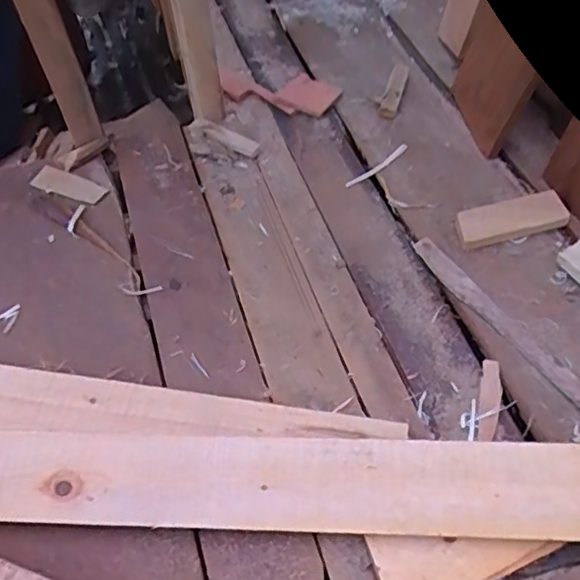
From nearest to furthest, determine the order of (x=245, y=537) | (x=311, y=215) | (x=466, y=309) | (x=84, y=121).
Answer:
(x=245, y=537), (x=466, y=309), (x=311, y=215), (x=84, y=121)

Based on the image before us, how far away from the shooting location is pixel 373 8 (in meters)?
1.086

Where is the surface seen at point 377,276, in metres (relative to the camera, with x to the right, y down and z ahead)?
(0.110, -0.017, 0.732)

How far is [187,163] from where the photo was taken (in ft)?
2.851

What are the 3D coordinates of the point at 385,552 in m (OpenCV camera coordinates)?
(0.087, 0.241, 0.534)

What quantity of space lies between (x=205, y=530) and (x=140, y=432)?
12.1 cm

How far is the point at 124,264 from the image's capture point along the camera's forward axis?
765mm

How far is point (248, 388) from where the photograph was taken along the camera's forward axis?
2.130 feet

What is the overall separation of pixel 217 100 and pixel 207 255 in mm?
289

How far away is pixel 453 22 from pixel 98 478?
0.872 metres

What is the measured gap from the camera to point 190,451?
576mm

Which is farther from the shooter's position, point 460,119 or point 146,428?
point 460,119

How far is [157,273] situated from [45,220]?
0.637ft

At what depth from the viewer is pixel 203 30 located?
791mm

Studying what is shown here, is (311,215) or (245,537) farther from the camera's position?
(311,215)

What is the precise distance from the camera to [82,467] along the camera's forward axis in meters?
0.580

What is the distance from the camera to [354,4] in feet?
3.579

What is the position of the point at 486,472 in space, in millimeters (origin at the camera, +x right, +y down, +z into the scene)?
(186, 172, 549)

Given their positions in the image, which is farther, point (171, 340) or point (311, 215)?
point (311, 215)

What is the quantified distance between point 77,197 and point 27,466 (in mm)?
397

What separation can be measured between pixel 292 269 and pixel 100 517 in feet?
1.180

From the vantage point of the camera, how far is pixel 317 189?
2.713 ft

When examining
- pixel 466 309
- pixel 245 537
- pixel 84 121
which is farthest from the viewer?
pixel 84 121
